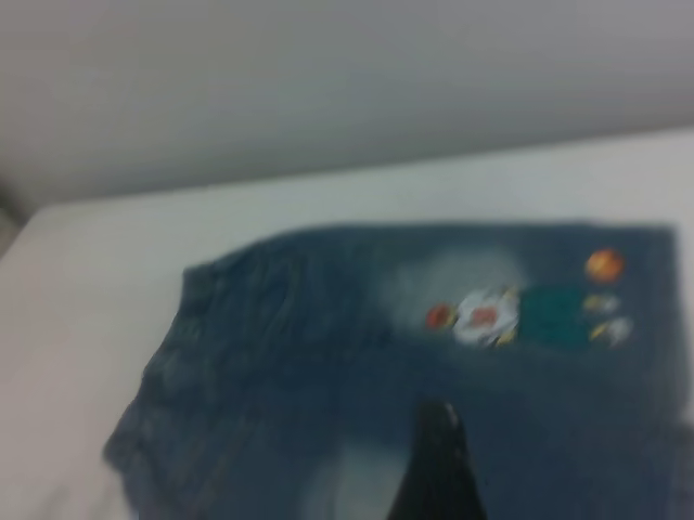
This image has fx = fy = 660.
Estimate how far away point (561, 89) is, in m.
0.720
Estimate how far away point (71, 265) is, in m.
0.922
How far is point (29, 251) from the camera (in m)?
0.994
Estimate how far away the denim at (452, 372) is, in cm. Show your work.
Real span ~ 50.6 cm
Endpoints: (143, 372), (685, 372)
Span in the image = 685 - 143 = 542 px
Depth = focal length * real span / span in the image = 660 * 50.6 / 542 = 61.6 cm
